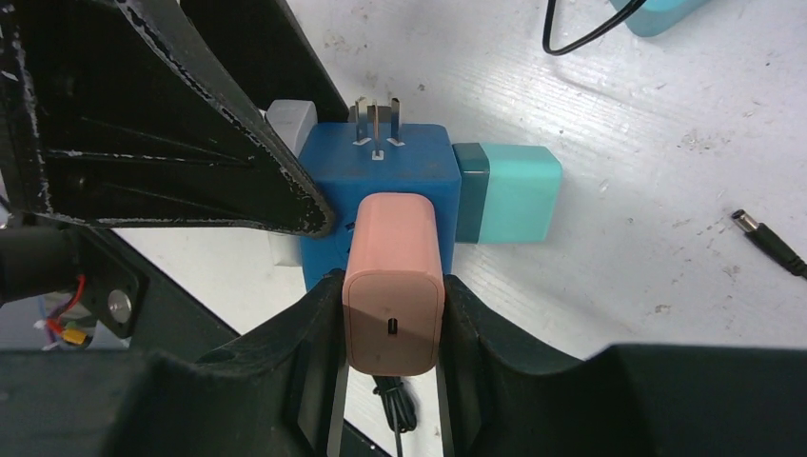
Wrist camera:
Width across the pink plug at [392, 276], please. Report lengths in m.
0.026 m
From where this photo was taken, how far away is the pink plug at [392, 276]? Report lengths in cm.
10.7 cm
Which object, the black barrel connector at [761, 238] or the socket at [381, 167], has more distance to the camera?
The black barrel connector
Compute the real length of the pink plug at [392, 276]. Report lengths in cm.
5.7 cm
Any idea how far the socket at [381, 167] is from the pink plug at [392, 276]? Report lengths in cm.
5.2 cm
